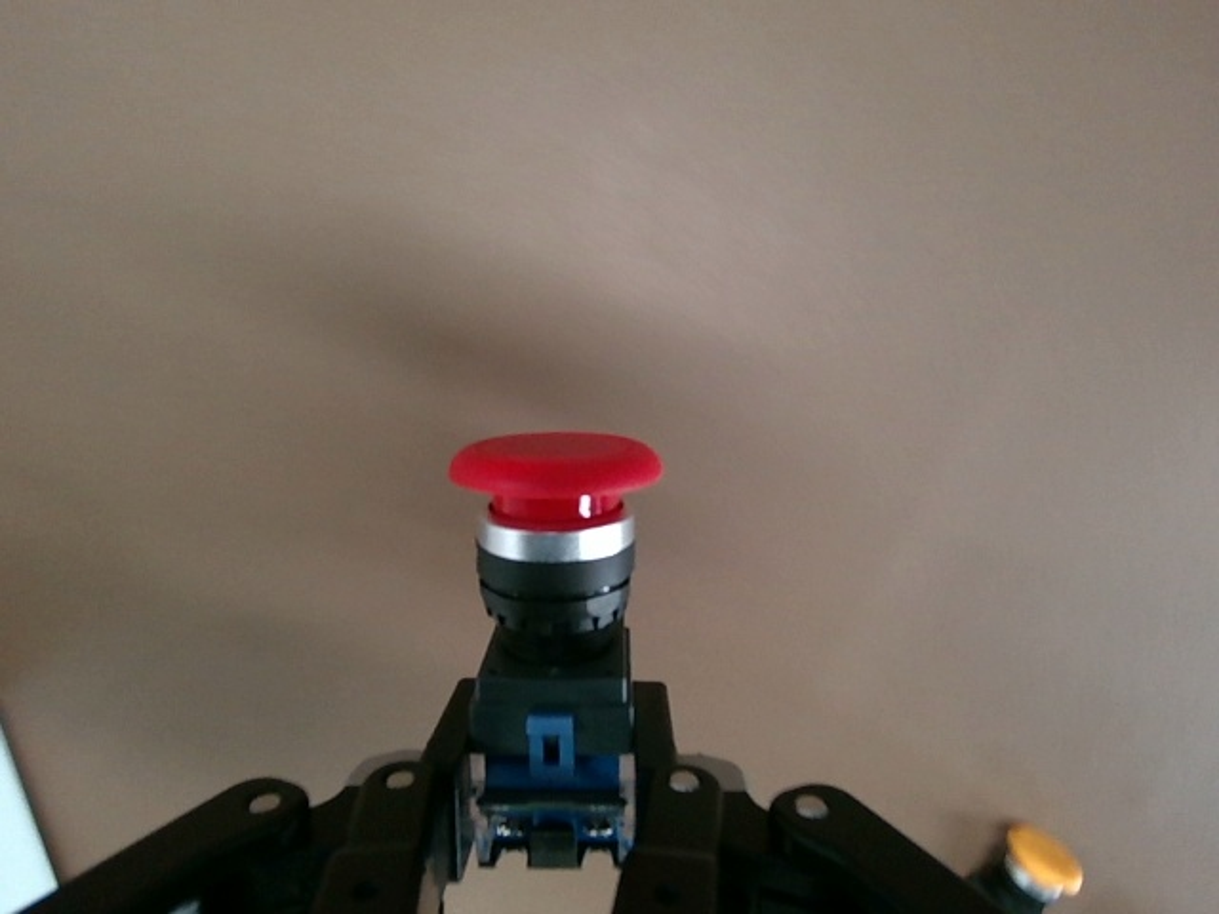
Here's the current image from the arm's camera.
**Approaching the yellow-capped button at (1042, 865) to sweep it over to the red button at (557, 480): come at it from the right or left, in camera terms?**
Right

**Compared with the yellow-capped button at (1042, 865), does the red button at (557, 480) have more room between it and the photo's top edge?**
No

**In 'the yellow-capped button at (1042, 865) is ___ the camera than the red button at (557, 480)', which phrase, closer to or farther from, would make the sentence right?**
Farther from

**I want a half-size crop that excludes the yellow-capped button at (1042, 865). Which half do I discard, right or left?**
Right

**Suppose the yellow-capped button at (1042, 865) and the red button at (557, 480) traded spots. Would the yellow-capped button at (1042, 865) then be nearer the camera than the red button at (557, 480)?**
Yes

